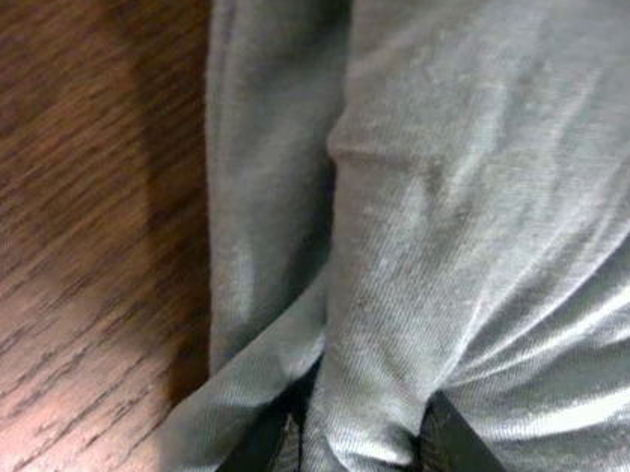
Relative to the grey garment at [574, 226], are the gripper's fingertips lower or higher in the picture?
Lower.
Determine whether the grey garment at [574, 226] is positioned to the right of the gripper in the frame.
Yes.
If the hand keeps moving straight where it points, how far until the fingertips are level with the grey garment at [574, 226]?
1.7 cm.
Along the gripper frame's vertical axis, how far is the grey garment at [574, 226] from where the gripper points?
Up 3.3 cm.
